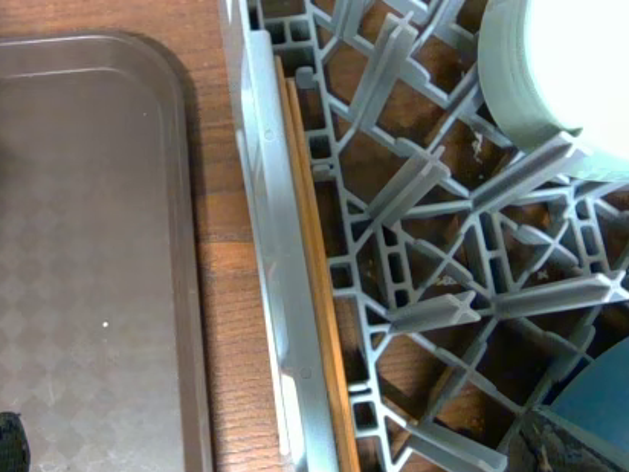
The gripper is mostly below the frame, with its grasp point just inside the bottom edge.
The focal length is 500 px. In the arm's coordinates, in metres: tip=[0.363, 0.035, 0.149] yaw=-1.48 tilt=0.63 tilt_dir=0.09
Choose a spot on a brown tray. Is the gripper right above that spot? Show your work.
Brown tray: pixel (49, 335)
Going straight down, the gripper lands at: (261, 404)
Gap right in the picture ≈ -0.108 m
Gap up in the picture ≈ 0.034 m
Picture right, in the arm's axes = (cos(yaw), sin(yaw)) = (cos(-1.48), sin(-1.48)) = (0.091, -0.996)
Picture up, in the arm's axes = (-sin(yaw), cos(yaw)) = (0.996, 0.091)
Move = gap right × picture right + gap up × picture up = -0.108 × (0.091, -0.996) + 0.034 × (0.996, 0.091) = (0.024, 0.111) m
Goal = tip + move = (0.363, 0.035) + (0.024, 0.111) = (0.387, 0.146) m
Length of the move = √(0.024² + 0.111²) = 0.114 m
Lined up (within 0.02 m)? 0.114 ≥ 0.02, so no
